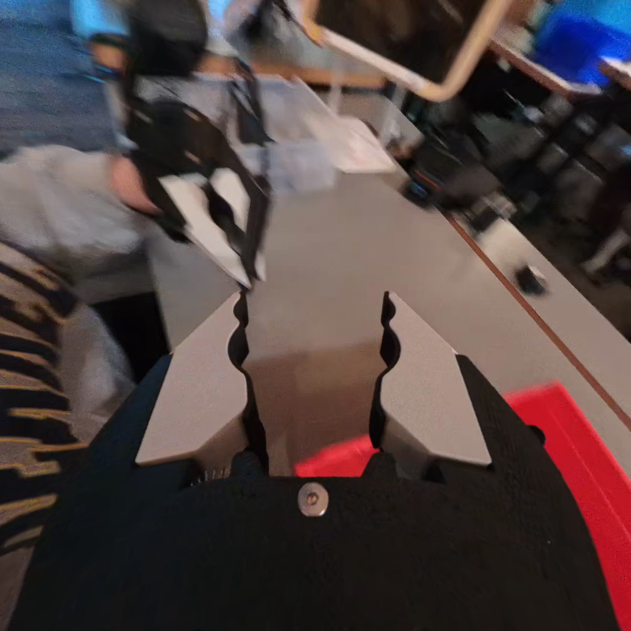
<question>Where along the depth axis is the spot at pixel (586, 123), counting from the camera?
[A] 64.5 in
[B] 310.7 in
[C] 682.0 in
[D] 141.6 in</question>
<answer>[A]</answer>
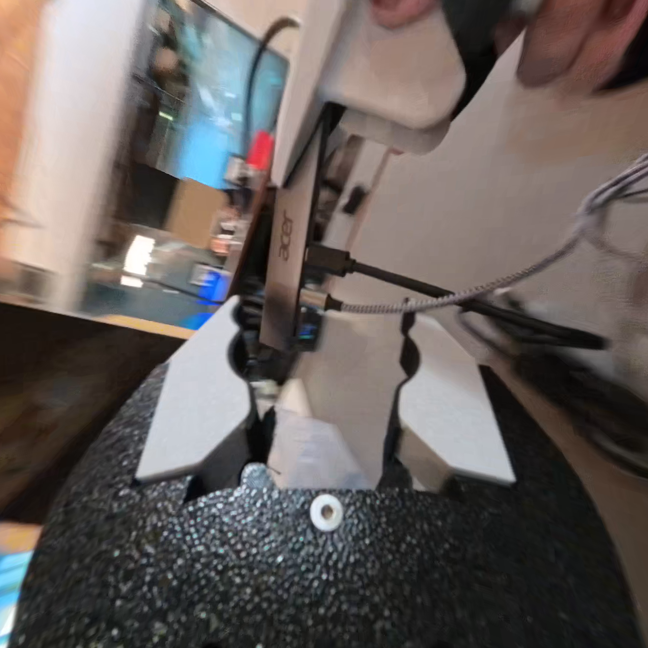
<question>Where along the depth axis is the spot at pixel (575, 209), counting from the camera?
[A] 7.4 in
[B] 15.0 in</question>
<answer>[A]</answer>
